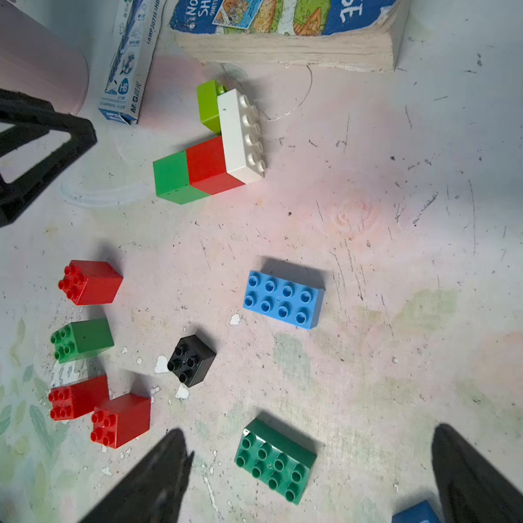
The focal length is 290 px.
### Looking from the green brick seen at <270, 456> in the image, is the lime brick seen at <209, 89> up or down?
Up.

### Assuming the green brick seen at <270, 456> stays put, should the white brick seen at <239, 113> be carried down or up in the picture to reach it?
Down.

